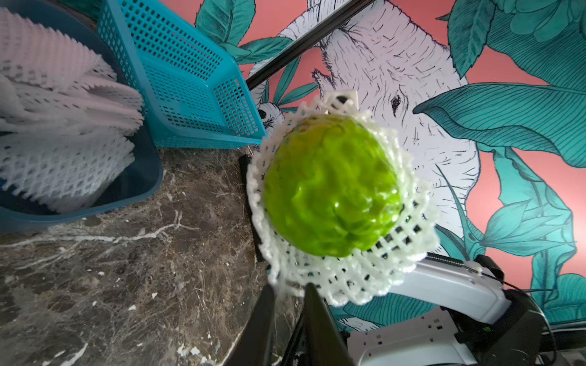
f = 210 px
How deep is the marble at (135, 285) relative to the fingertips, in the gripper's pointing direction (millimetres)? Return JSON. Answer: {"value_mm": 116}
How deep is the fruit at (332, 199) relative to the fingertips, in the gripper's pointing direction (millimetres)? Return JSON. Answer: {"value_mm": 12}
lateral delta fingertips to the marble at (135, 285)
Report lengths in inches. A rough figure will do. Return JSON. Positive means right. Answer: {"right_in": -8}
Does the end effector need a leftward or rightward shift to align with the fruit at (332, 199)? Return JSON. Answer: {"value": "right"}
